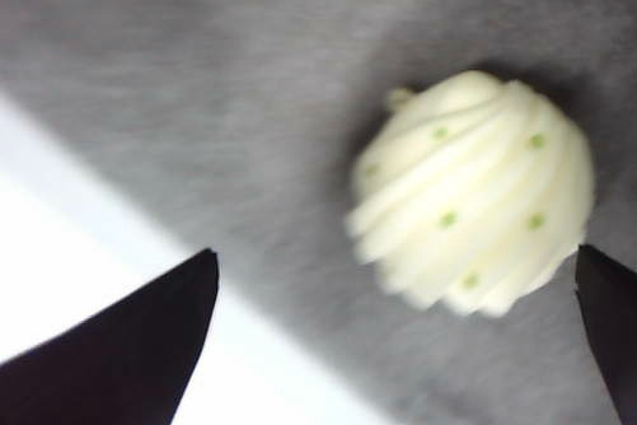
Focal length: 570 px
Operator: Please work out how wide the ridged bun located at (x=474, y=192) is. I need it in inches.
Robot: To fit around the ridged bun located at (x=474, y=192), the fingers should spread 2.2 inches.
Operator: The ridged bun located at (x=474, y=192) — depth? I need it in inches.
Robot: Looking through the camera, the ridged bun located at (x=474, y=192) is about 4.8 inches away.
